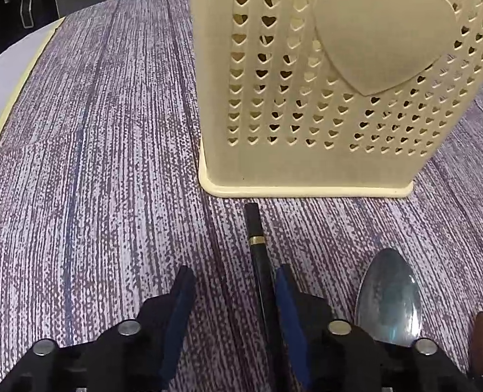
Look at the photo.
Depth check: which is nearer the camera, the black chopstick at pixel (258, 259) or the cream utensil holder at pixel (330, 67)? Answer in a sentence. Out of the black chopstick at pixel (258, 259) and the cream utensil holder at pixel (330, 67), closest to the camera is the cream utensil holder.
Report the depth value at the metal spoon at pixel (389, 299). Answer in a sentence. The picture puts the metal spoon at pixel (389, 299) at a depth of 10.8 cm.
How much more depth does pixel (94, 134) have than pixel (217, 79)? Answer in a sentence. Along the optical axis, pixel (94, 134) is offset behind pixel (217, 79) by 8.0 cm.
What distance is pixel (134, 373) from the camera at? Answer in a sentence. The camera depth at pixel (134, 373) is 6.2 cm.
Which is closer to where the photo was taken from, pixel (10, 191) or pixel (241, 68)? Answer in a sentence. Pixel (10, 191) and pixel (241, 68) differ in depth, and the closer of them is pixel (241, 68).
